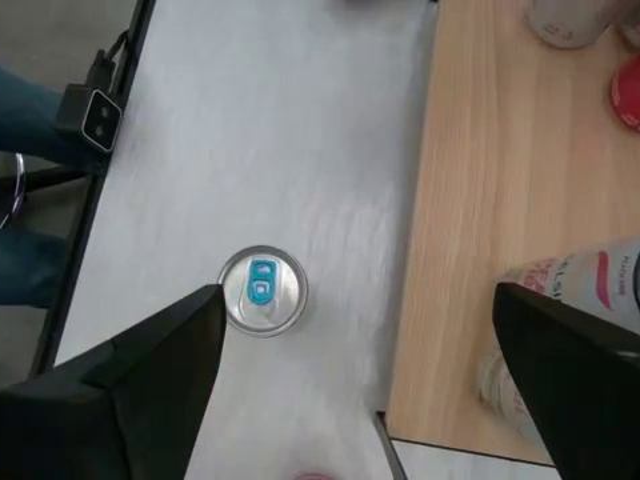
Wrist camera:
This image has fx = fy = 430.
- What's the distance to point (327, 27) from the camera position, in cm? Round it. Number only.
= 42
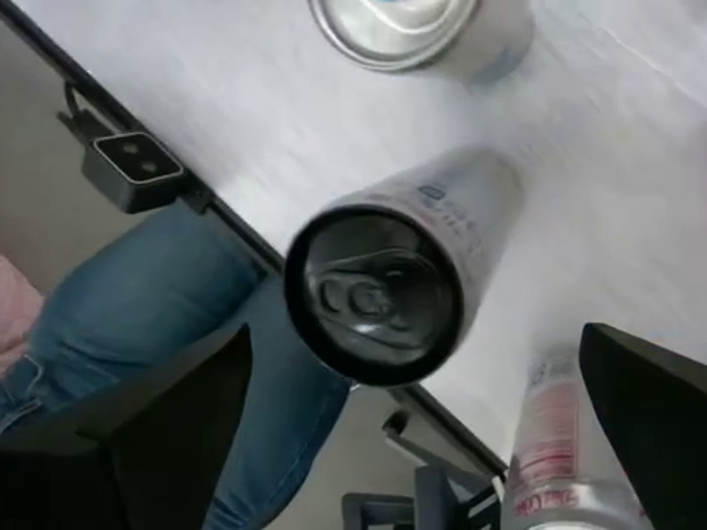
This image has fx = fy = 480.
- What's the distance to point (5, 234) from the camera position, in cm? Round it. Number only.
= 177
